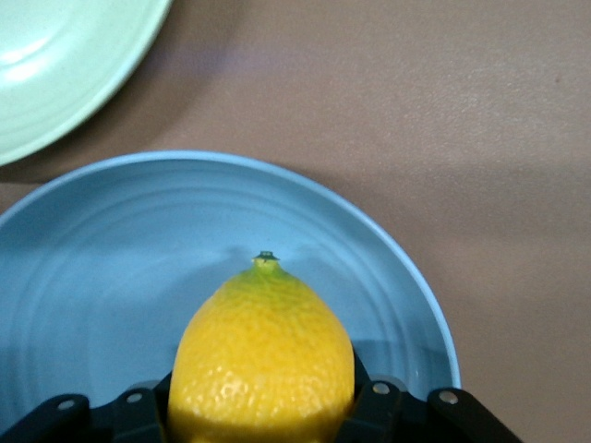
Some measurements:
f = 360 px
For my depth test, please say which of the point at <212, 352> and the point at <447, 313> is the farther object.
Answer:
point at <447, 313>
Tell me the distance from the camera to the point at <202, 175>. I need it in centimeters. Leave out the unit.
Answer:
12.9
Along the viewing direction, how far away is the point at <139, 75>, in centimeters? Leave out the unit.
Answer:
13.4
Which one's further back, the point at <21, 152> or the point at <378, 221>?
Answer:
point at <378, 221>
